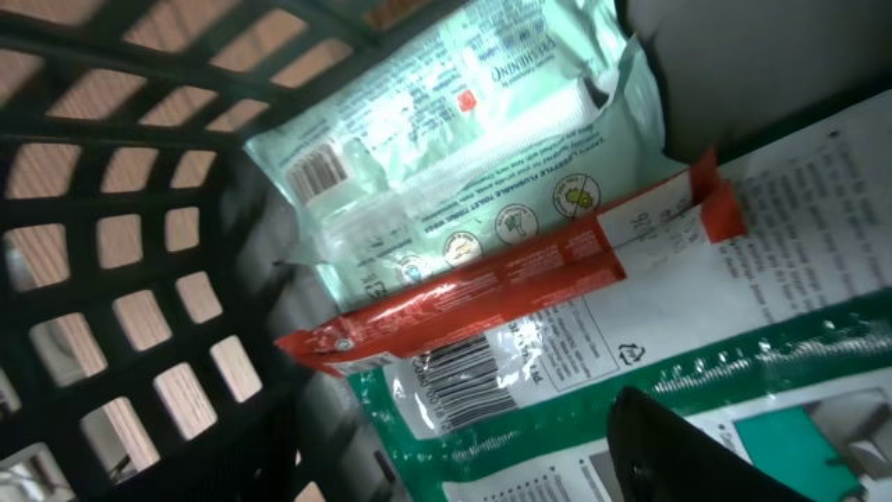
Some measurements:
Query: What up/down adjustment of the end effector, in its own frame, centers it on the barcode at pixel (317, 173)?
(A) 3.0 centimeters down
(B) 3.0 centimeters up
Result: (B)
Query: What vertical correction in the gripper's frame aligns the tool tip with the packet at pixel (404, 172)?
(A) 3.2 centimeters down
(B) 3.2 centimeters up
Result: (B)
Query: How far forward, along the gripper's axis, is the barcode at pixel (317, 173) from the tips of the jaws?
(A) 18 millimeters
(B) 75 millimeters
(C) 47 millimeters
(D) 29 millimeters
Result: (B)
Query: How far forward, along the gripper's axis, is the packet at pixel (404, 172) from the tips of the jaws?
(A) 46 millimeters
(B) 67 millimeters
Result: (B)
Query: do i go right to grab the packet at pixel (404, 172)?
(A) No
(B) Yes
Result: (A)
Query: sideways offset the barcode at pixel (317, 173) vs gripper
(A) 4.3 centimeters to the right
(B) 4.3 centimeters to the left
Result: (B)
